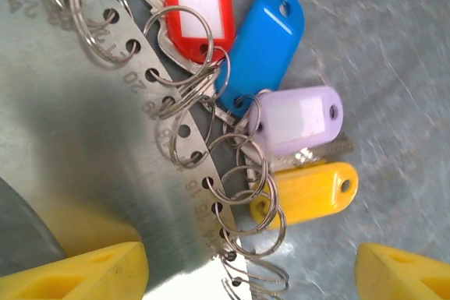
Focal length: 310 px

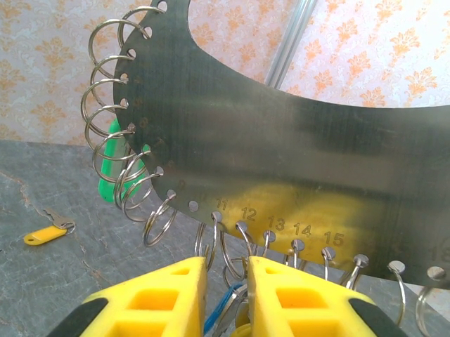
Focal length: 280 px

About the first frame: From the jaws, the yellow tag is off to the right as seen in the photo.
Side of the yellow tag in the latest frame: left.
